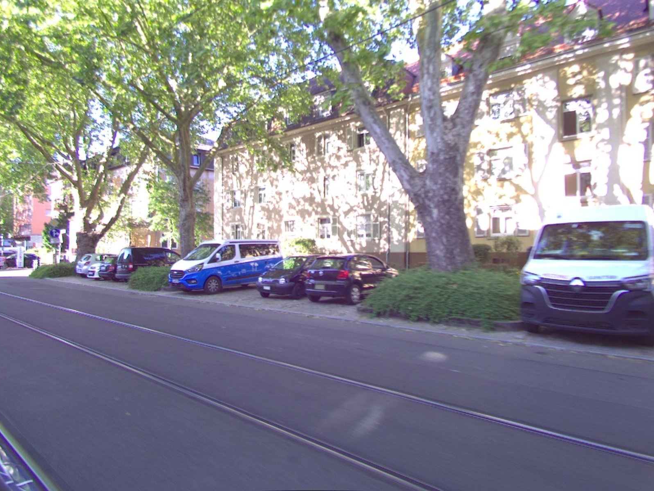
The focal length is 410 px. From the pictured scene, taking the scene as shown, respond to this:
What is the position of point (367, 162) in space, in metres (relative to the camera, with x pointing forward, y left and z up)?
(26.25, -2.57, 5.17)

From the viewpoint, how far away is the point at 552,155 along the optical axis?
772 inches

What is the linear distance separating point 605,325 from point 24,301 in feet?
52.7

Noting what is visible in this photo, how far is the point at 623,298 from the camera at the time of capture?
648cm

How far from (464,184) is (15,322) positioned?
11218mm

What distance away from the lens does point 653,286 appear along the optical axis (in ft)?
21.5

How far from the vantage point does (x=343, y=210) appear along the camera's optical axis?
1080 inches

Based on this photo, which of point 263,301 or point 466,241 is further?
point 263,301

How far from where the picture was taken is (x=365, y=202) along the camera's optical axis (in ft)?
86.3

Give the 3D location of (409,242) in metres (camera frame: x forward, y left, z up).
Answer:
(24.51, -4.94, 0.16)

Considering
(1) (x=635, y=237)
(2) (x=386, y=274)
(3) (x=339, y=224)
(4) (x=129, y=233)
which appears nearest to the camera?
(1) (x=635, y=237)

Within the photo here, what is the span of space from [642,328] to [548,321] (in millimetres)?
1255

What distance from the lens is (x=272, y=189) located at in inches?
1257

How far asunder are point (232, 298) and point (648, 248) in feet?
37.5

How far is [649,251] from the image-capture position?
6937 millimetres

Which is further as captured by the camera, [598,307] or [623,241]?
[623,241]

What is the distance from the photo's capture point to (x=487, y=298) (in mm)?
8429

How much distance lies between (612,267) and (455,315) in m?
2.90

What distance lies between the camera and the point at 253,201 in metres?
33.3

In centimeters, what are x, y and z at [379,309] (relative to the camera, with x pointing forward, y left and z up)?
(969, -123, -147)

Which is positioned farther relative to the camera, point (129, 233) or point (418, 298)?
point (129, 233)

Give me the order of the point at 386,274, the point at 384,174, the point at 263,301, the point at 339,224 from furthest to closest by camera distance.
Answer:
the point at 339,224, the point at 384,174, the point at 263,301, the point at 386,274

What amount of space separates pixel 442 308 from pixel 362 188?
1879 centimetres
